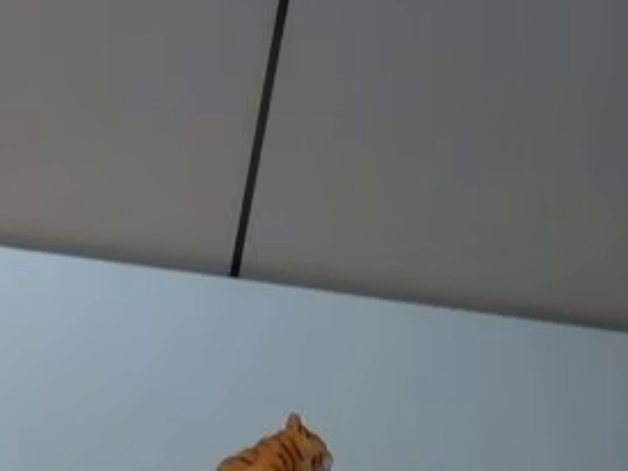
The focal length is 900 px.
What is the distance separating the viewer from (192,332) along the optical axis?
41.6 cm

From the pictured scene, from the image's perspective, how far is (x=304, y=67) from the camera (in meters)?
0.422

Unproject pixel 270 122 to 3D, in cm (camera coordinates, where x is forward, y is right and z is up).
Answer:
(43.3, -2.2, 5.3)

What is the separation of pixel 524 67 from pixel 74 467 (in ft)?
0.878

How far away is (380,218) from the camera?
46.6 centimetres

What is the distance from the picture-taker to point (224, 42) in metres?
0.413

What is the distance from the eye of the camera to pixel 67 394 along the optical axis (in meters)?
0.368

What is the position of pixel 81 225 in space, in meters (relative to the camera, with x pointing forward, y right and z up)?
(0.452, -0.119, 0.005)

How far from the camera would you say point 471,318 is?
473 mm

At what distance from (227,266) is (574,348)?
0.182 metres

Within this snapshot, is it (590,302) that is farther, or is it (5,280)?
(590,302)

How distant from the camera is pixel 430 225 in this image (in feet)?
1.547

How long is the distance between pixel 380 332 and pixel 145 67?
0.555ft

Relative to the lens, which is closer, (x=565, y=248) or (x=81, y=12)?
(x=81, y=12)

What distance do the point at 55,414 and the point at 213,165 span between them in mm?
149

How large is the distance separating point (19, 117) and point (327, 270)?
6.86 inches

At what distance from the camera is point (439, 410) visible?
41.5 centimetres

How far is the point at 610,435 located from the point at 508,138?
148 mm

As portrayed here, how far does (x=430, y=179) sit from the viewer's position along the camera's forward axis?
1.501 feet

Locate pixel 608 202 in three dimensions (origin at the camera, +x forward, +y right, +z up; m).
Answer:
(0.474, 0.145, 0.015)
